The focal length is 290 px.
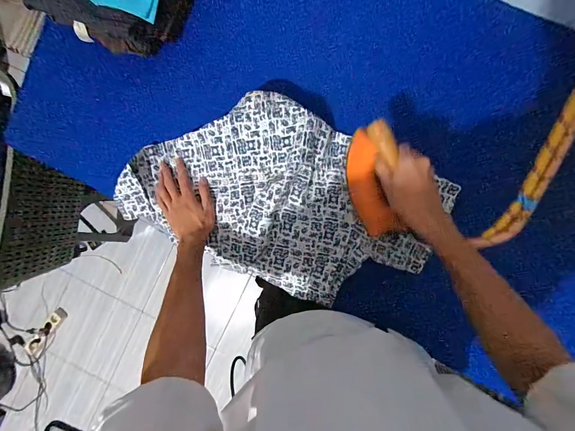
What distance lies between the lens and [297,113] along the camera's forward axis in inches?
19.50

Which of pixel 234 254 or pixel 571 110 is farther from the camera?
pixel 234 254

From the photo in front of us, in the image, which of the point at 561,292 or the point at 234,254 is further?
the point at 561,292

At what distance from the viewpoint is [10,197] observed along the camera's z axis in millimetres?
670

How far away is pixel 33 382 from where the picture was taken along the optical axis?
1444 millimetres

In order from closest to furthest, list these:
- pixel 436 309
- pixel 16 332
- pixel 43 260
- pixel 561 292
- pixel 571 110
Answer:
pixel 571 110 → pixel 436 309 → pixel 561 292 → pixel 43 260 → pixel 16 332

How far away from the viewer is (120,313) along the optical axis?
4.684ft

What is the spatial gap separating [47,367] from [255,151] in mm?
1668

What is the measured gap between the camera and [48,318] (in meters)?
1.367

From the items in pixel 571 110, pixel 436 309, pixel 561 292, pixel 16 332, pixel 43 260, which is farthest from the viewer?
pixel 16 332

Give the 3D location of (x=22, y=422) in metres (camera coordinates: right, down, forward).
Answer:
(-1.349, 1.051, 1.459)

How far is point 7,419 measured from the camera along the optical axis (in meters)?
1.466

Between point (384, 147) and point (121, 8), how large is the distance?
49.7 centimetres

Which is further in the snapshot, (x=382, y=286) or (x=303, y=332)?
(x=382, y=286)

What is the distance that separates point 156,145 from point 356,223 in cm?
42.3

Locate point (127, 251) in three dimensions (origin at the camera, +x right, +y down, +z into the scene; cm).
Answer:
(-78.4, 17.7, 140.6)

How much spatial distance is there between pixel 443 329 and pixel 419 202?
0.265m

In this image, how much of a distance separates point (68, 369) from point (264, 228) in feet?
5.163

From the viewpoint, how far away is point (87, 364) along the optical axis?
1437 millimetres

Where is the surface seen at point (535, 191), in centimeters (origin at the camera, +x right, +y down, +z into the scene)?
(37.4, -3.7, 43.2)

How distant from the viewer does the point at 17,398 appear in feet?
4.780

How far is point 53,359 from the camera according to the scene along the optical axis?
4.638 ft

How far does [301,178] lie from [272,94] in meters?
0.155
